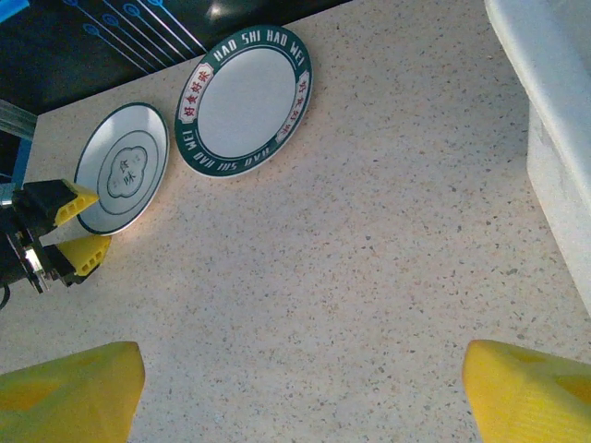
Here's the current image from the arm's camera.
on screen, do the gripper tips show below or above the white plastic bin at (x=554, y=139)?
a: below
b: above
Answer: a
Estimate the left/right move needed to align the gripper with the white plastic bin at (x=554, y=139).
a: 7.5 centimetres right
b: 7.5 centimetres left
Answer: a
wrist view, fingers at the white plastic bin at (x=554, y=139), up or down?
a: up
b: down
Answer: a
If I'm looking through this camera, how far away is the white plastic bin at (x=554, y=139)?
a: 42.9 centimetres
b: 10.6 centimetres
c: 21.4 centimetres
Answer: b
